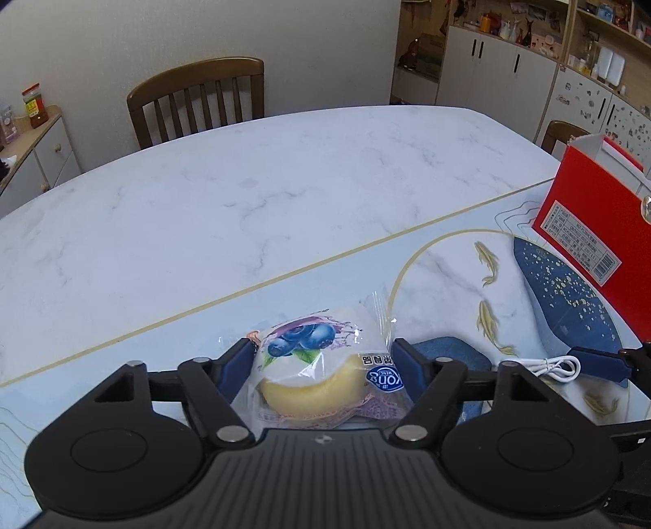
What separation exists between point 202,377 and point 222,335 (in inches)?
4.00

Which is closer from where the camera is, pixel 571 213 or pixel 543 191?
pixel 571 213

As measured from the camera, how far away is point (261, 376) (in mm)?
123

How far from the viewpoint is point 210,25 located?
660 millimetres

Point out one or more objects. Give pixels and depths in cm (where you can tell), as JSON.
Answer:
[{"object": "cable", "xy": [549, 366]}, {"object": "wooden chair", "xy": [197, 75], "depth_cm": 72.2}, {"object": "open red cardboard box", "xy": [589, 227]}, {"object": "marble table", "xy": [243, 195], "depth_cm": 28.1}]

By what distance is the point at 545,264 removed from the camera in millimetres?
237

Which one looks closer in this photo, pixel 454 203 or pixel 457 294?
pixel 457 294

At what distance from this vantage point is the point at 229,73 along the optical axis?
76.7cm

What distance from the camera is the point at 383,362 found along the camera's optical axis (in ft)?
0.400

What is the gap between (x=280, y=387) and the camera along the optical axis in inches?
4.66

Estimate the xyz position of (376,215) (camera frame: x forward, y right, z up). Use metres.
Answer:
(0.267, 0.049, 0.049)

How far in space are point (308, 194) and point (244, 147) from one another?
135mm

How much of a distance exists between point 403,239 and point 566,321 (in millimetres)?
165

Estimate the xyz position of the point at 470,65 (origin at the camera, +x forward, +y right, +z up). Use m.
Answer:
(1.722, 1.128, 1.554)

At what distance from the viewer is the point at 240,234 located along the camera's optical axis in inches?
9.61

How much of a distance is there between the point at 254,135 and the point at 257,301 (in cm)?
26.8

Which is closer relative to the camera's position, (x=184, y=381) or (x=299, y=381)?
(x=184, y=381)

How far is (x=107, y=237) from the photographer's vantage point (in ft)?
0.785
